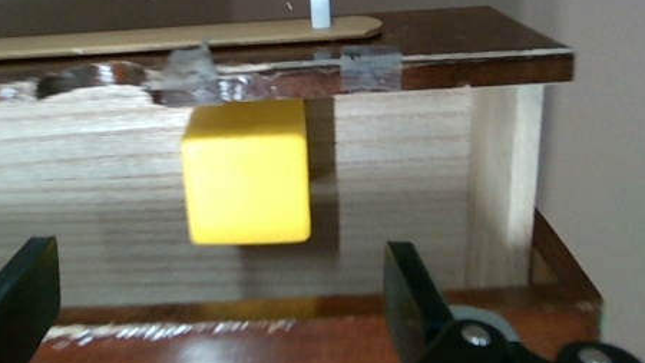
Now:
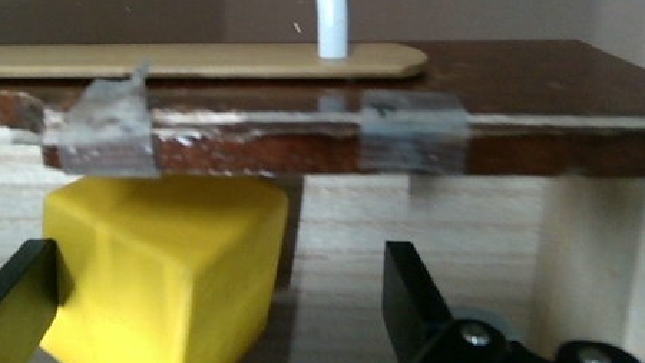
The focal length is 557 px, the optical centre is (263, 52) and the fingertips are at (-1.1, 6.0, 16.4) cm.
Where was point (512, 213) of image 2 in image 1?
[450, 128]
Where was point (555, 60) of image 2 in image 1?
[465, 21]
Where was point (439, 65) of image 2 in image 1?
[390, 28]
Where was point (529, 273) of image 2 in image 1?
[464, 169]
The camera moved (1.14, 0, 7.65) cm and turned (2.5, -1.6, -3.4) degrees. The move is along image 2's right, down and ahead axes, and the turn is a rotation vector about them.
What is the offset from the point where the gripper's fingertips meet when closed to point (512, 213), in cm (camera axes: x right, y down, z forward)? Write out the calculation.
In image 1: (450, 128)
Lens distortion: small
Corrected for the turn = (450, 128) rotated by (-2.5, 1.6, 3.4) degrees = (463, 165)
Disparity in x = 463 - 512 = -49 px
Pixels from centre = 463 - 263 = 200 px
Depth = (focal length × move right - pixels from centre × move ahead) / disparity = (557 × 1.14 - 200 × 7.65) / (-49) = (634.98 - 1530) / (-49) = -895.02 / (-49) = 18.3 cm
Right of the camera = (x - centre x) × depth / focal length = (512 - 263) × 18.3 / 557 = 8.2 cm
Down from the camera = (y - centre y) × depth / focal length = (213 - 52) × 18.3 / 557 = 5.3 cm
From the fingertips = (right, down, depth) - fingertips = (8.2, 5.3, 18.3) - (-1.1, 6.0, 16.4) = (9.3, -0.7, 1.9) cm
Between the fingers? no
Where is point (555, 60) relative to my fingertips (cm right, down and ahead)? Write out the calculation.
In image 1: (465, 21)
Lens distortion: small
Corrected for the turn = (465, 21) rotated by (-2.5, 1.6, 3.4) degrees = (483, 58)
Disparity in x = 483 - 555 = -72 px
Pixels from centre = 483 - 263 = 220 px
Depth = (focal length × move right - pixels from centre × move ahead) / disparity = (557 × 1.14 - 220 × 7.65) / (-72) = (634.98 - 1683) / (-72) = -1048.02 / (-72) = 14.6 cm
Right of the camera = (x - centre x) × depth / focal length = (555 - 263) × 14.6 / 557 = 7.7 cm
Down from the camera = (y - centre y) × depth / focal length = (60 - 52) × 14.6 / 557 = 0.2 cm
From the fingertips = (right, down, depth) - fingertips = (7.7, 0.2, 14.6) - (-1.1, 6.0, 16.4) = (8.8, -5.8, -1.8) cm
Between the fingers? no
